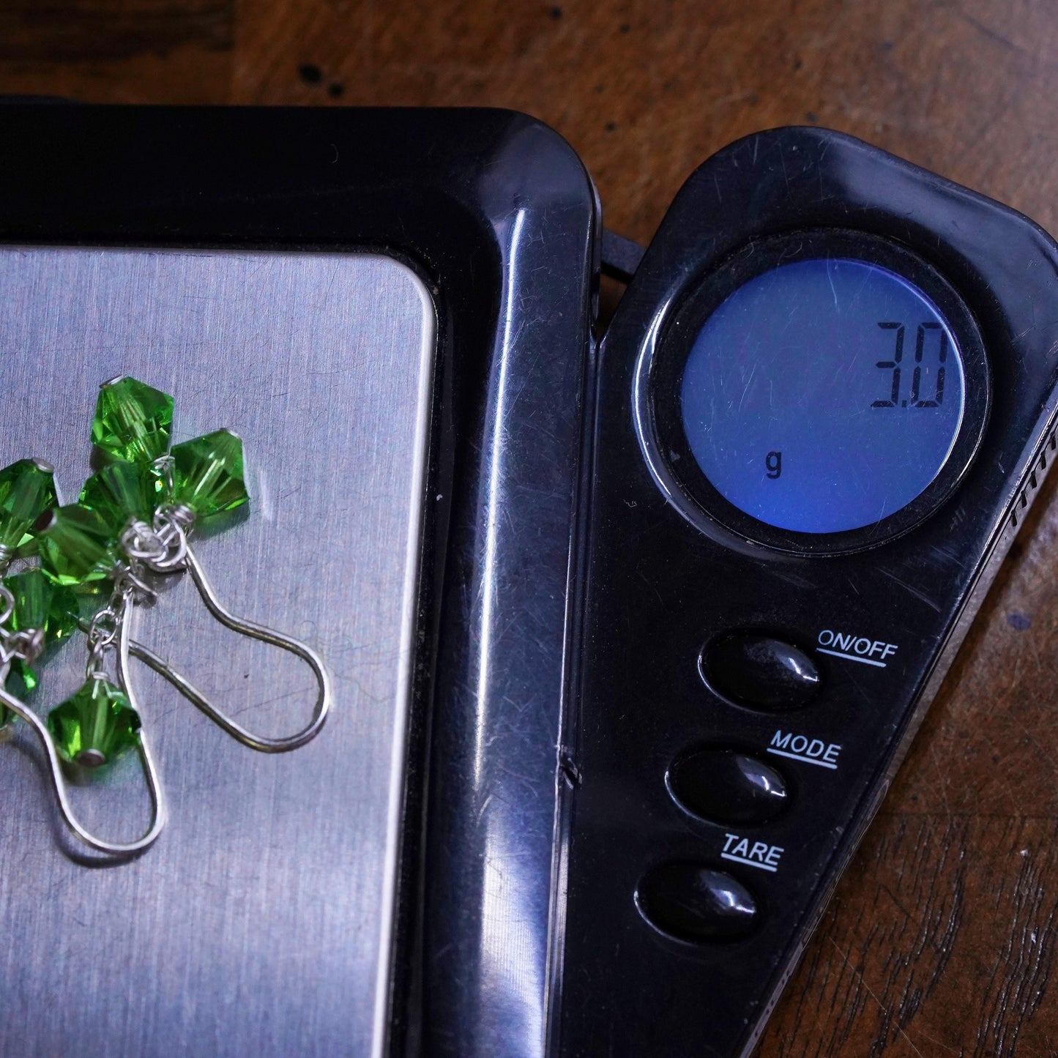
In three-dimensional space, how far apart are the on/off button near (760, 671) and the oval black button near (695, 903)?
1.7 cm

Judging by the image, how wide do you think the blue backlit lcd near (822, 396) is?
2.1 cm

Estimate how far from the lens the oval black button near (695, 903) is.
12.2 cm

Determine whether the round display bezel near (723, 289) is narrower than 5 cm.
Yes

